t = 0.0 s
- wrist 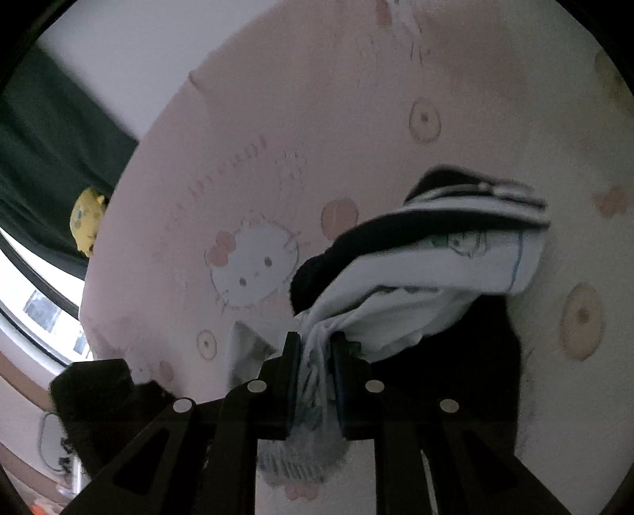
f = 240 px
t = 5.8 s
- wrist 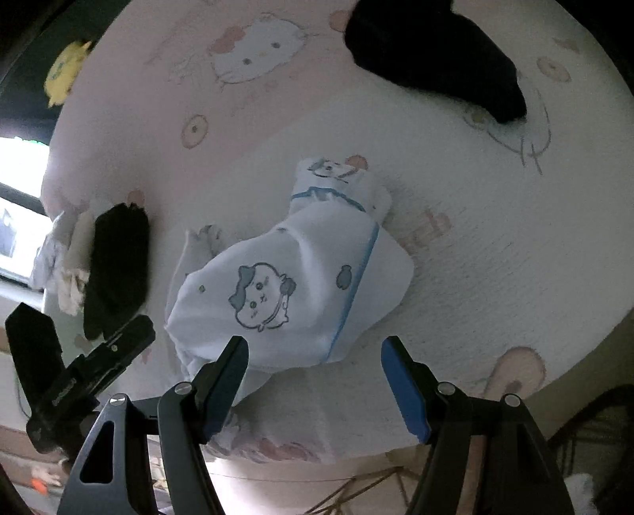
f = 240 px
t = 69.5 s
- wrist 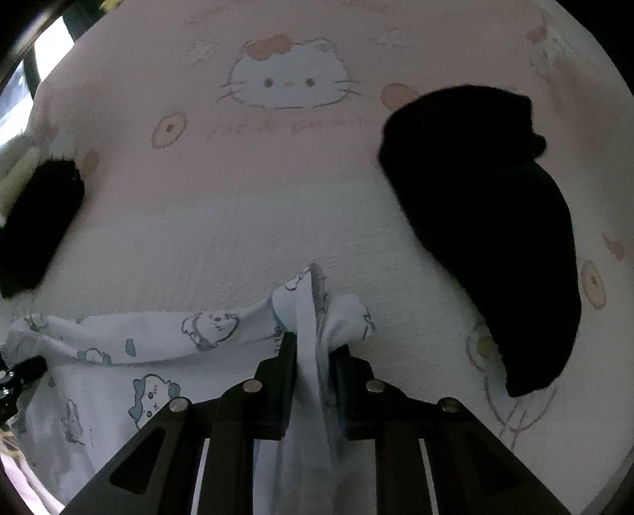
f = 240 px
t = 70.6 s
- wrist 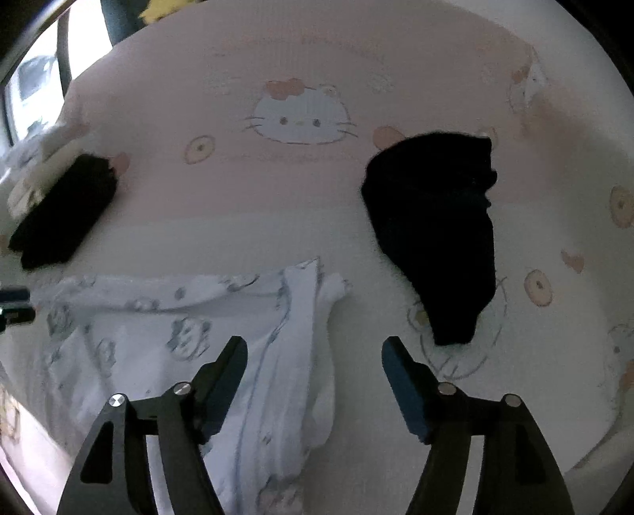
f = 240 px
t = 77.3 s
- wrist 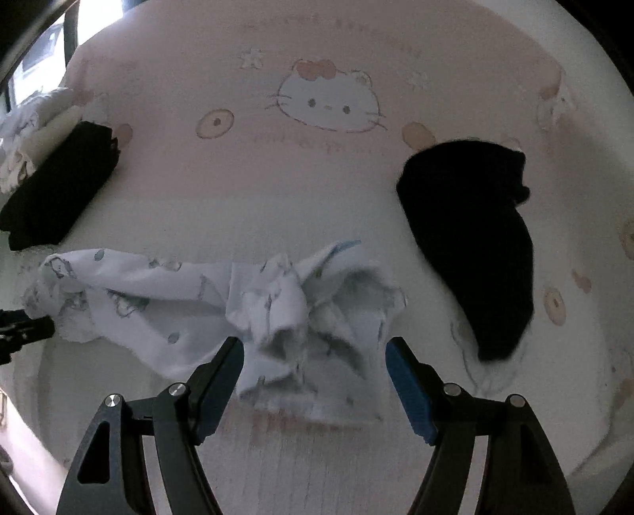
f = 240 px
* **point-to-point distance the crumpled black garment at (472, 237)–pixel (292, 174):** 24.5 centimetres
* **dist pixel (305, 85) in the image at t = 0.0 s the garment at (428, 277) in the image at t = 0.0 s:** 39.7 centimetres
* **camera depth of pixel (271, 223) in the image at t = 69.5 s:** 21.9 centimetres
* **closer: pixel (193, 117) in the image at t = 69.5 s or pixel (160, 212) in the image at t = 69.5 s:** pixel (160, 212) in the image at t = 69.5 s
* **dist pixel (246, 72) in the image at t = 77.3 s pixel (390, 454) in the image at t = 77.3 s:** 55.8 centimetres
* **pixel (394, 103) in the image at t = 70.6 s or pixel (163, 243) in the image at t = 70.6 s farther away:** pixel (394, 103) in the image at t = 70.6 s
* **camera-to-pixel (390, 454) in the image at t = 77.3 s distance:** 14.9 centimetres
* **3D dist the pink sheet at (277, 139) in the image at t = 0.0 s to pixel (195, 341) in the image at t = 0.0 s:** 40.7 centimetres
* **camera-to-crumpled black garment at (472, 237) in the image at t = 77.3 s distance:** 22.8 centimetres
